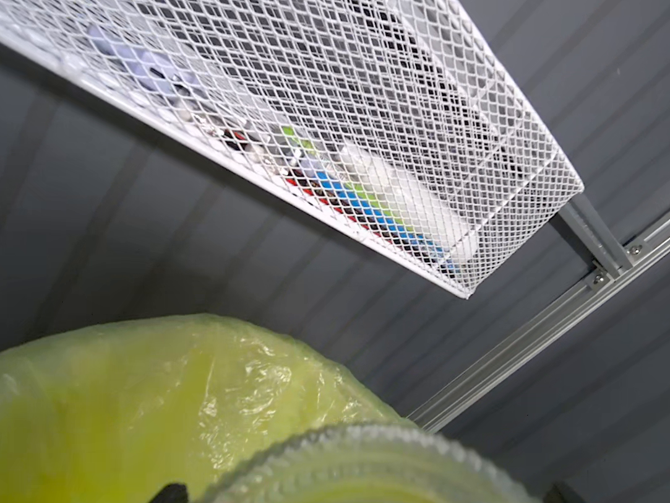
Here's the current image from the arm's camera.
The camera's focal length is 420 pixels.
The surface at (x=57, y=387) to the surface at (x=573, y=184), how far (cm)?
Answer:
Roughly 27.8 cm.
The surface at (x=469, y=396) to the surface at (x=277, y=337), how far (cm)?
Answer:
Roughly 56.6 cm.
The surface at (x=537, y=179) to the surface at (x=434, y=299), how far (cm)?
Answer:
Roughly 30.4 cm.
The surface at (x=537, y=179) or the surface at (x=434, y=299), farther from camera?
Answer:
The surface at (x=434, y=299).
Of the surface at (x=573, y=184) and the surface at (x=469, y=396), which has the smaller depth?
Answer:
The surface at (x=573, y=184).
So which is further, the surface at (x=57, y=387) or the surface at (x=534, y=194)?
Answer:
The surface at (x=534, y=194).
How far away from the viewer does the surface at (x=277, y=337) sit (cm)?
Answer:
Roughly 22.6 cm.
